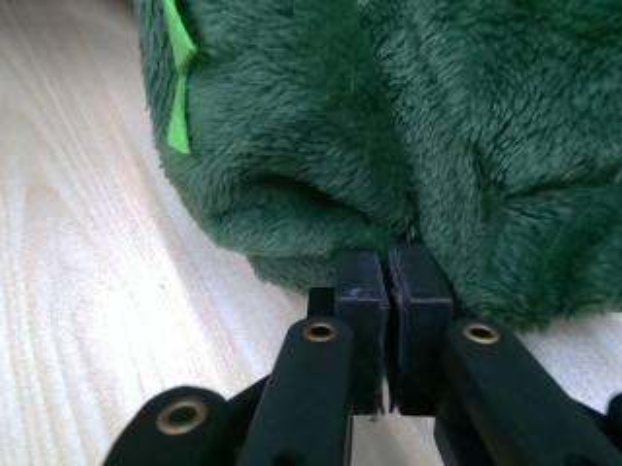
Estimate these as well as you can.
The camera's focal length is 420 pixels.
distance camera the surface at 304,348 65 millimetres
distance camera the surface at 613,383 101 millimetres
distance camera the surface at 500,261 95 millimetres
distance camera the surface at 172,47 96 millimetres
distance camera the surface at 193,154 83 millimetres
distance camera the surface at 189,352 120 millimetres
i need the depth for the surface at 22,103 173 millimetres
